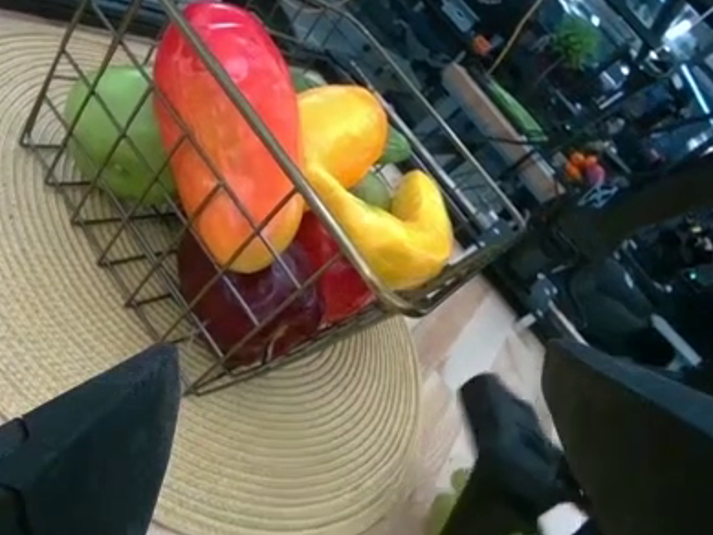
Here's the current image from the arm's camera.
**So which is further, the red-orange mango near (239, 132) or the point at (570, 8)?**
the point at (570, 8)

**distance camera the point at (471, 98)
Round it.**
194cm

**Figure out the depth difference between the point at (347, 107) and the closer point at (134, 446)
Round it.**
23cm

**what is distance between the point at (570, 8) and the point at (171, 76)
Round it.**
347cm

**What's the depth to the point at (24, 4)? Round it.**
35cm

**Based on this photo, what's the distance between the red-orange mango near (239, 132) and the point at (24, 4)? Round it.**
23cm

**checking depth order, the point at (171, 76) or the point at (402, 484) nearer the camera?**
the point at (171, 76)

**how far between the point at (471, 98) and the point at (347, 107)
Round it.**
173cm

